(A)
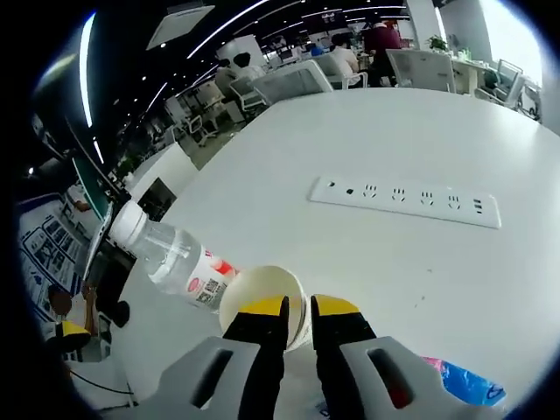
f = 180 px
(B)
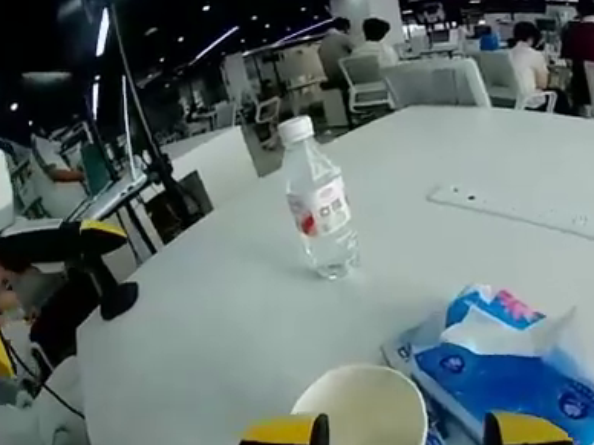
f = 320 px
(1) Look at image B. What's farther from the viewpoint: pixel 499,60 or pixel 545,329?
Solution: pixel 499,60
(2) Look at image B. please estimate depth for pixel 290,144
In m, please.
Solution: 0.316m
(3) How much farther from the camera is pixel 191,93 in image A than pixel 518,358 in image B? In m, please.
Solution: 3.350m
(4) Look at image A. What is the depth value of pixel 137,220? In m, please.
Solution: 0.098m
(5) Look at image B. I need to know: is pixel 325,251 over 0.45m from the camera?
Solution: no
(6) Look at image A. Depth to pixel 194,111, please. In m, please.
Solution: 3.684m
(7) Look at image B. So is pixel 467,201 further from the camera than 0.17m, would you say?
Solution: yes
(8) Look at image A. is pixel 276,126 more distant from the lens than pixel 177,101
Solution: no
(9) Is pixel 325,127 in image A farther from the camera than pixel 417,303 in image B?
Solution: yes
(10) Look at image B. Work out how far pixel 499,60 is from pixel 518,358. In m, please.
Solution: 2.497m
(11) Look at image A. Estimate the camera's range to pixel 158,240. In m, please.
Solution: 0.113m
